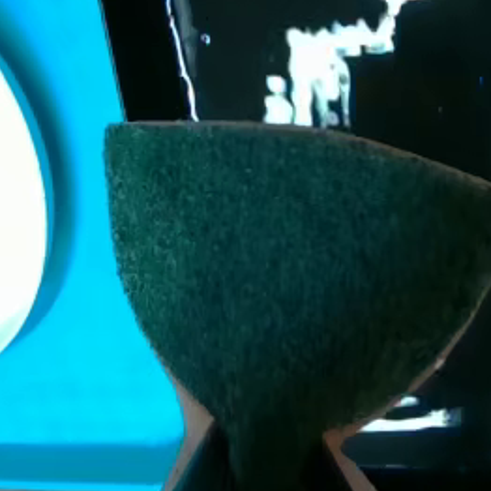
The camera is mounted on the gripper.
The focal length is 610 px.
### Let's figure out how wide the green sponge @ <313, 244> is. Round it. Say it as you would aloud.
five centimetres

